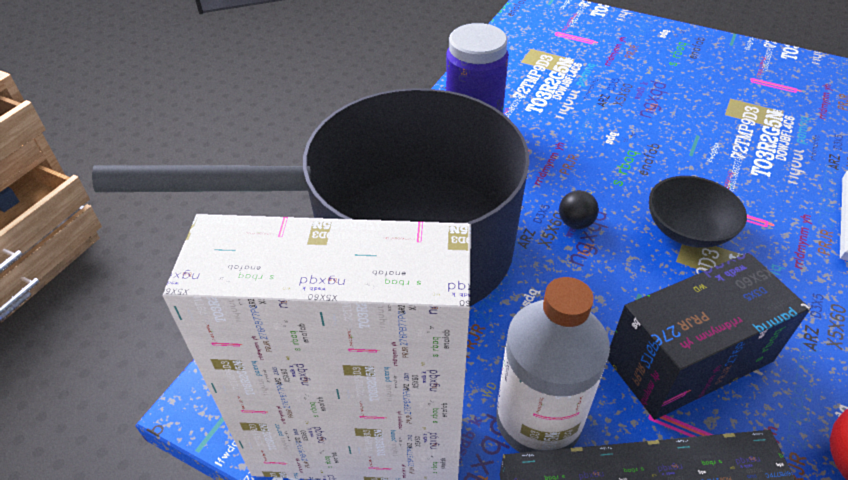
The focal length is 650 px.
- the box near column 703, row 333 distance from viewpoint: 486mm
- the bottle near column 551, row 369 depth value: 418mm
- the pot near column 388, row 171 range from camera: 707mm
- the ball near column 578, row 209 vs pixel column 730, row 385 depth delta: 97mm
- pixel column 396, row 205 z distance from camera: 689mm
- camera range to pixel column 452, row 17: 2191mm
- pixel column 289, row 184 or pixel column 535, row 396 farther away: Pixel column 289, row 184
